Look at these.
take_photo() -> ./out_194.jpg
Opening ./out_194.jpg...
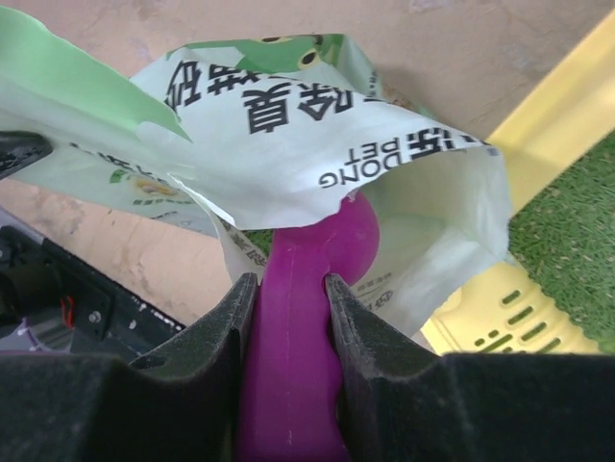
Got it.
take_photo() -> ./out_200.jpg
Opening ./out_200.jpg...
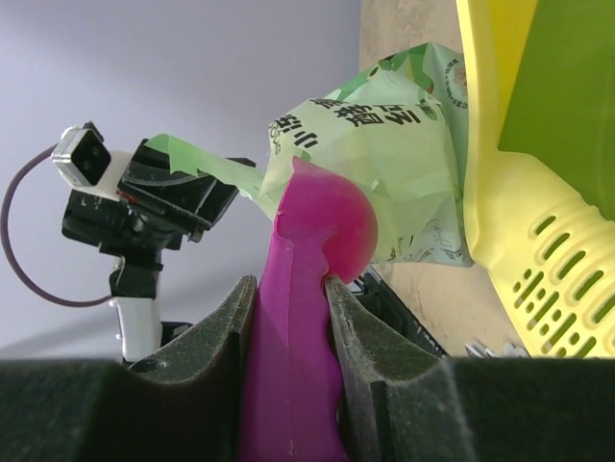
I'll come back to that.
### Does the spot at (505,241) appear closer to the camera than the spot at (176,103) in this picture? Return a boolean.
True

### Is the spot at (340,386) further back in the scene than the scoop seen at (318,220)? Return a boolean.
False

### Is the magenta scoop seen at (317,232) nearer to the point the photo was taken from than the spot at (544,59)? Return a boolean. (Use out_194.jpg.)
True

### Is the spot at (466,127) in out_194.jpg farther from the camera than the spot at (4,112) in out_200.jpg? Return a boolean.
False

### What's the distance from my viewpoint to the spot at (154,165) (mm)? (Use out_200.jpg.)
~401mm

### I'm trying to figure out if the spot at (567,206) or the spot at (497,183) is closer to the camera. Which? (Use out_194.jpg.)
The spot at (497,183)

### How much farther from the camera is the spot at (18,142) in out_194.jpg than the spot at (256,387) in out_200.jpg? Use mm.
78mm

